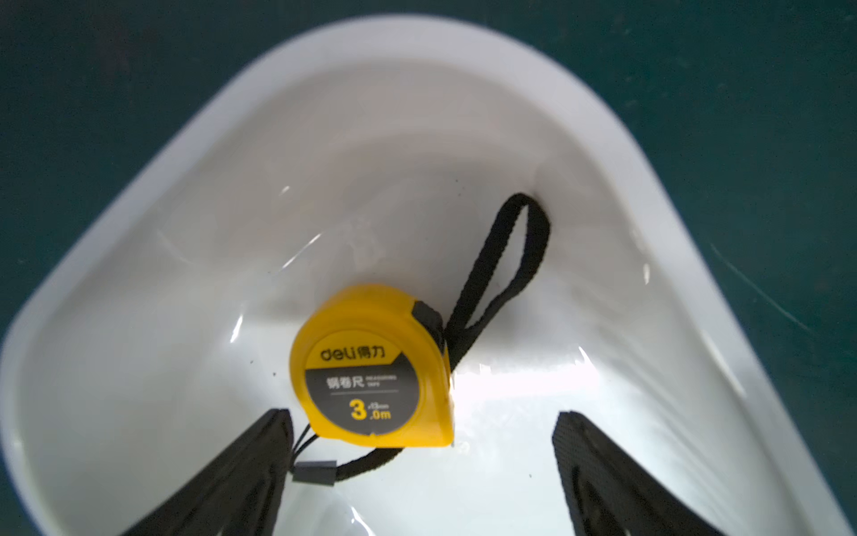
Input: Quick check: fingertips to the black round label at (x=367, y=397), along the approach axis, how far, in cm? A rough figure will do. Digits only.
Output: 1
